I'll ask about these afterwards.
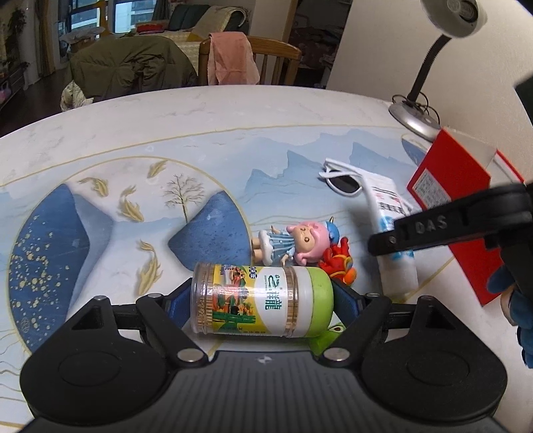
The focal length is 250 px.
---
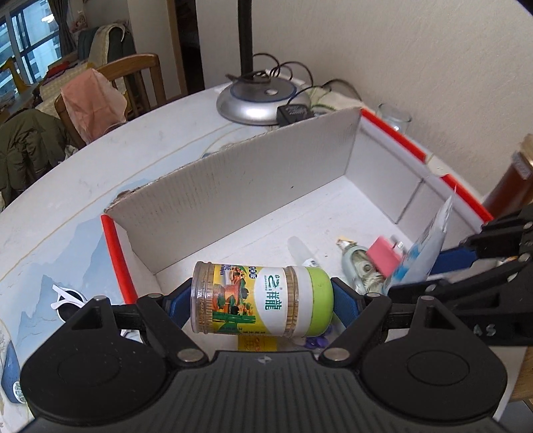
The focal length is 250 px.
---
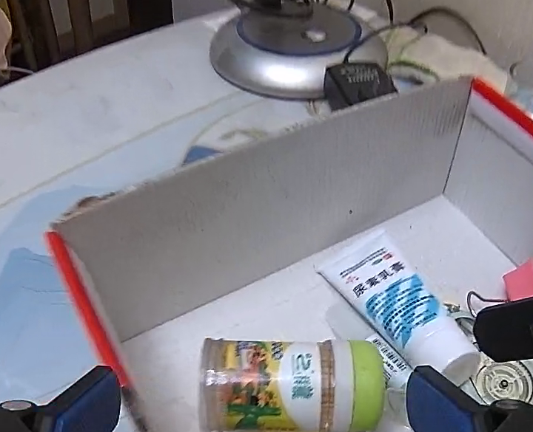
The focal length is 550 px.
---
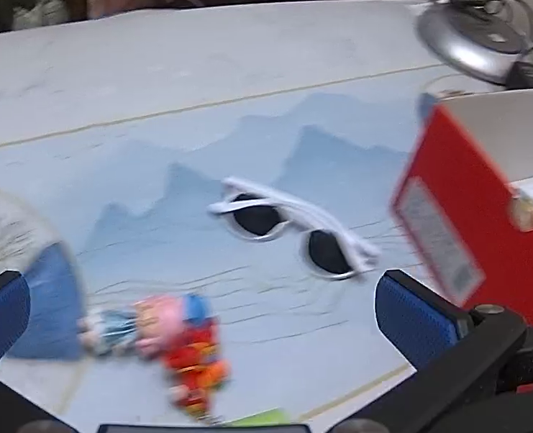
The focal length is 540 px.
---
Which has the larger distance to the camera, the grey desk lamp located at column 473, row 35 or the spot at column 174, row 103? the grey desk lamp located at column 473, row 35
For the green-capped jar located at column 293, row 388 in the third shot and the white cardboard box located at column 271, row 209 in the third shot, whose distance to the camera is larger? the white cardboard box
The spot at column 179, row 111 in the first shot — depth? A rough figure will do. about 36 cm
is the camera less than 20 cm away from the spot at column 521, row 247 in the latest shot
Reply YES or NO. NO
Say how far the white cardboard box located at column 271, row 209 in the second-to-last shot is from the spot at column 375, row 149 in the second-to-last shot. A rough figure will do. about 8 cm
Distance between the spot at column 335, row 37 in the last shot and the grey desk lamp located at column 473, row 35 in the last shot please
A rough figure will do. about 19 cm
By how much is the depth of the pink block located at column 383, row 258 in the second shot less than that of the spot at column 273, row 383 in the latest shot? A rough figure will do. 10 cm
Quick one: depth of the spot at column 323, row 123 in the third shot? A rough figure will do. about 31 cm
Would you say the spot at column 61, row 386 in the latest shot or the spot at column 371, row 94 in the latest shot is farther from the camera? the spot at column 371, row 94 in the latest shot
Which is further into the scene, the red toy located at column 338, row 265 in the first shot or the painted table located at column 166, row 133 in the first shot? the painted table
